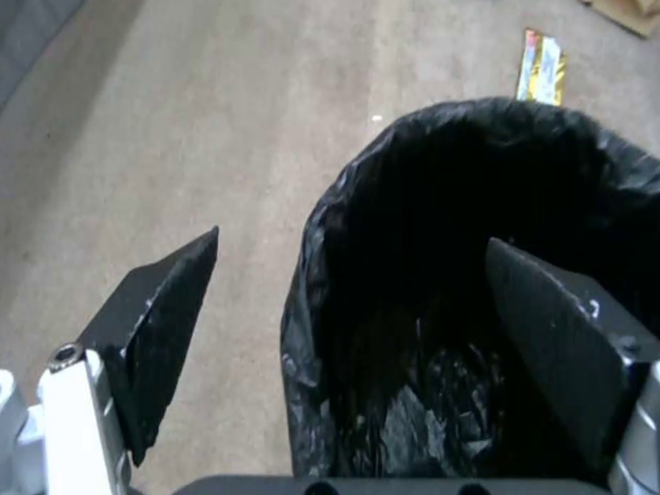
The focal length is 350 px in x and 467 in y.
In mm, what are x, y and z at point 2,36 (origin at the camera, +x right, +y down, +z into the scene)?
(-498, -240, 519)

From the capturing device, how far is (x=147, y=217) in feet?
1.612

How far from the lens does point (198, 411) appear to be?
40.5cm

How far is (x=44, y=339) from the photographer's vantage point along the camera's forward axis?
41.6cm

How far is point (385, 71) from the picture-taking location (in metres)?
0.636

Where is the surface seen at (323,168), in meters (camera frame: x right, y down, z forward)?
(-0.010, -0.092, 0.546)

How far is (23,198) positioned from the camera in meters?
0.488

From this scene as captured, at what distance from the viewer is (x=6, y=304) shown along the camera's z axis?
428 millimetres

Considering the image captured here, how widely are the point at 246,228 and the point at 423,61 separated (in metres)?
0.412

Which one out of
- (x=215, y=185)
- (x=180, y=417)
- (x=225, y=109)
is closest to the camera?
(x=180, y=417)

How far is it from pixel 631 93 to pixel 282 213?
0.677m

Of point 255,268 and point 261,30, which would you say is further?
point 261,30

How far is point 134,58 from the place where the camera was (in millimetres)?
604

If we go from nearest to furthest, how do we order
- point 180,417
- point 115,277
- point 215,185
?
point 180,417 < point 115,277 < point 215,185

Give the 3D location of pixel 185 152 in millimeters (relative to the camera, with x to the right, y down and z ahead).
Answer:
(-225, -110, 537)

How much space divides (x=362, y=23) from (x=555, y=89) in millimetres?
371

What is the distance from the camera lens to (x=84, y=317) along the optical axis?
0.432 meters

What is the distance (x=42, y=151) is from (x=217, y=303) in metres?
0.340

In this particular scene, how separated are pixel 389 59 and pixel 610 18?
48.1 centimetres

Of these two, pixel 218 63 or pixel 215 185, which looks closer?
pixel 215 185

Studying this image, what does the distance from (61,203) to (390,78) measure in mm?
546

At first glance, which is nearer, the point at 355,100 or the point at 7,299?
the point at 7,299

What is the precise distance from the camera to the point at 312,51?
0.641 metres
